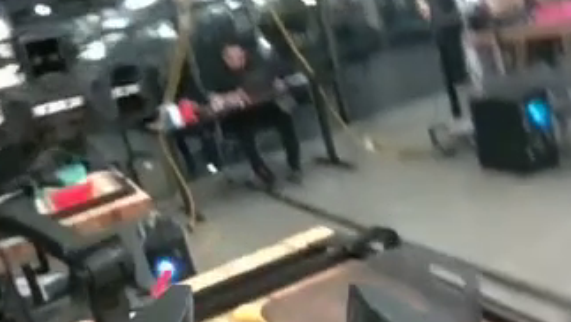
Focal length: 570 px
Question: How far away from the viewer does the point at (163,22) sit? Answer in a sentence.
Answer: Seen from the camera, the point at (163,22) lies at a depth of 452 centimetres.

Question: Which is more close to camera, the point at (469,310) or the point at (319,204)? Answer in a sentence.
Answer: Comparing the point at (469,310) with the point at (319,204), the nearer to the camera is the point at (469,310).

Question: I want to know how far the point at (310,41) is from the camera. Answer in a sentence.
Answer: The distance between the camera and the point at (310,41) comes out to 489 centimetres.

